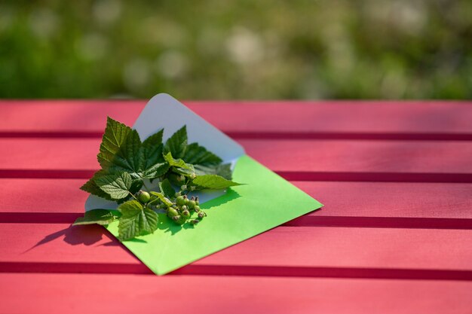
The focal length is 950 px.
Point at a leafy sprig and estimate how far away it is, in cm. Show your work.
Location: (151, 166)
Opposite edges: (81, 189), (229, 168)
Span in the image = √((229 - 81)² + (189 - 168)²) = 149 px
True span ≈ 11.3 cm
Depth = focal length × true span / span in the image = 950 × 11.3 / 149 = 72.0 cm
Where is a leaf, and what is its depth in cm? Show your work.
Location: (111, 141)
Opposite edges: (102, 167), (119, 123)
Span in the image = √((119 - 102)² + (167 - 123)²) = 47 px
True span ≈ 3.6 cm
Depth = focal length × true span / span in the image = 950 × 3.6 / 47 = 72.8 cm
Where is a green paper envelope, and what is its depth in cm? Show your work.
Location: (221, 207)
Opposite edges: (92, 196), (318, 207)
Span in the image = √((318 - 92)² + (207 - 196)²) = 226 px
True span ≈ 17.1 cm
Depth = focal length × true span / span in the image = 950 × 17.1 / 226 = 71.9 cm
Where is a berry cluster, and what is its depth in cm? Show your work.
Location: (173, 206)
Opposite edges: (136, 195), (206, 215)
Span in the image = √((206 - 136)² + (215 - 195)²) = 73 px
True span ≈ 5.4 cm
Depth = focal length × true span / span in the image = 950 × 5.4 / 73 = 70.3 cm
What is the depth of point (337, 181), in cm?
75.6
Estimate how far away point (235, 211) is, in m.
0.71
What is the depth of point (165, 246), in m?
0.67
